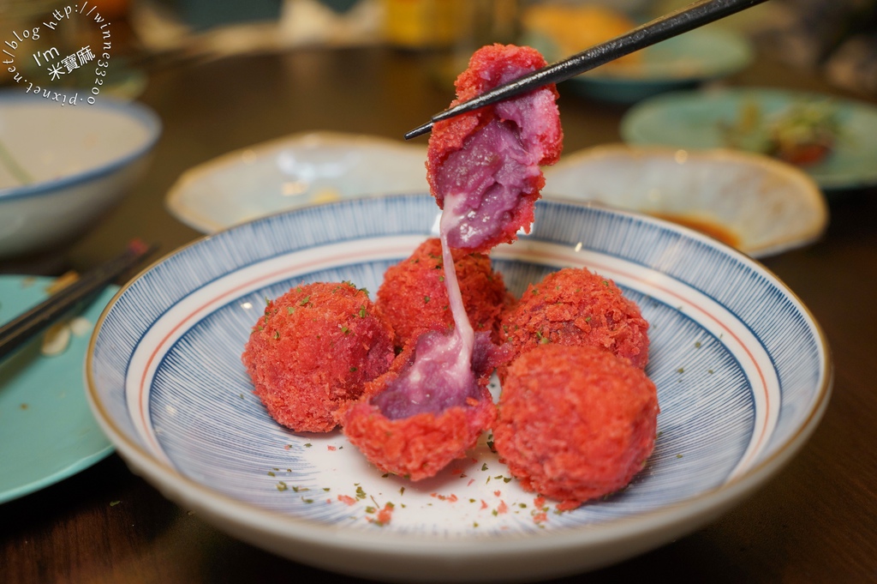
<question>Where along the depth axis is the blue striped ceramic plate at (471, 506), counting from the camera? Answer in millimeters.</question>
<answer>265</answer>
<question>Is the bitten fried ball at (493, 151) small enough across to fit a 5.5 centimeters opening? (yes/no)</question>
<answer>Yes</answer>
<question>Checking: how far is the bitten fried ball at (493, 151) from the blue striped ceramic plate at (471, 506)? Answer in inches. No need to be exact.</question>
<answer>4</answer>
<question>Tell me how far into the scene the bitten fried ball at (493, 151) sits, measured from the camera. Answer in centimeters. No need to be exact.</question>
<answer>28</answer>
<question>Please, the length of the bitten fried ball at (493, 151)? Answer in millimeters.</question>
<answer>56</answer>
